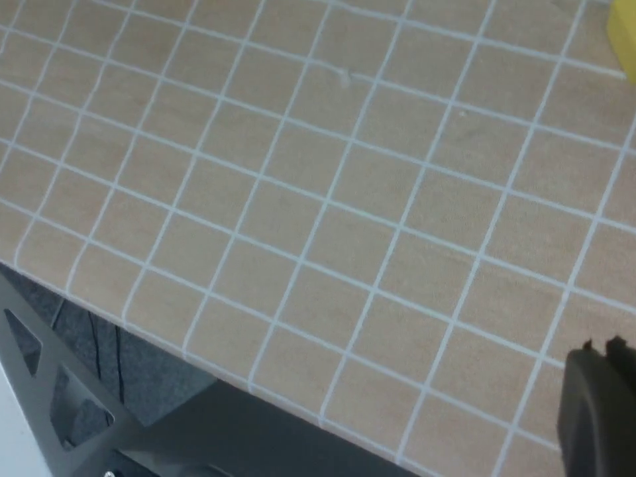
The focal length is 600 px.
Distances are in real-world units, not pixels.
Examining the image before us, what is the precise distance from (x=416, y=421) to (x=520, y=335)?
0.231 feet

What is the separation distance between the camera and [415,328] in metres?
0.32

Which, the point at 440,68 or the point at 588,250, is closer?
the point at 588,250

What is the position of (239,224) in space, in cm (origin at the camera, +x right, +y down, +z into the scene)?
(-4.8, -0.8, 37.3)

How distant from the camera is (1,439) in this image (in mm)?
486

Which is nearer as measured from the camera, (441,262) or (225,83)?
(441,262)

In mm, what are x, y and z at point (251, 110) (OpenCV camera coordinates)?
(-41, -81, 385)

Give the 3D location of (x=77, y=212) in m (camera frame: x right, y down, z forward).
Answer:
(-0.159, -0.017, 0.418)

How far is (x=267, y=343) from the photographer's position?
35.2cm

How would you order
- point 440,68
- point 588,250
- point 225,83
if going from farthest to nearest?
point 225,83, point 440,68, point 588,250

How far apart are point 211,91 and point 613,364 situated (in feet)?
1.13

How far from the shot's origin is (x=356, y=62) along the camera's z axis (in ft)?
1.19

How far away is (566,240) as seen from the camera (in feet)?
0.98

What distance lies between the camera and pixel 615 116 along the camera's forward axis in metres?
0.30

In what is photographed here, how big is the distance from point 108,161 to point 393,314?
0.728ft

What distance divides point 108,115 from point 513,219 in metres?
0.28

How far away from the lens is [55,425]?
1.733ft

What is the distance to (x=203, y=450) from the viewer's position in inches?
18.34

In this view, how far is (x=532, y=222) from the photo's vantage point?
12.12 inches

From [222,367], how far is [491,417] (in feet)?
0.52

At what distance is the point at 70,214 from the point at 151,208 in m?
0.06

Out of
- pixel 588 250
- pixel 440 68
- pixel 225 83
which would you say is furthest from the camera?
pixel 225 83

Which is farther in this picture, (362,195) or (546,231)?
(362,195)
